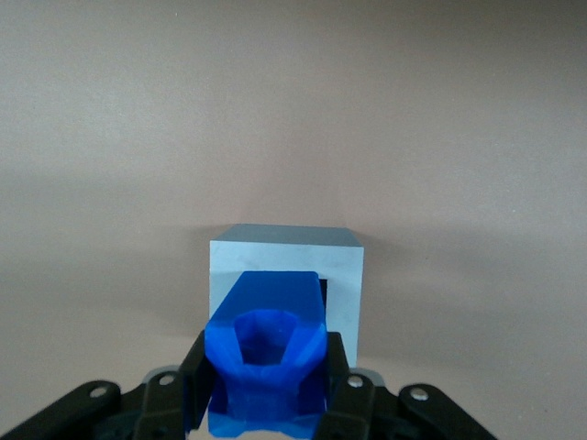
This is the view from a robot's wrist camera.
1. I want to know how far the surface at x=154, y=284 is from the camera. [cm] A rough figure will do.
29
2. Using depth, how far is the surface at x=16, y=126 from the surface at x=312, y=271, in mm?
261
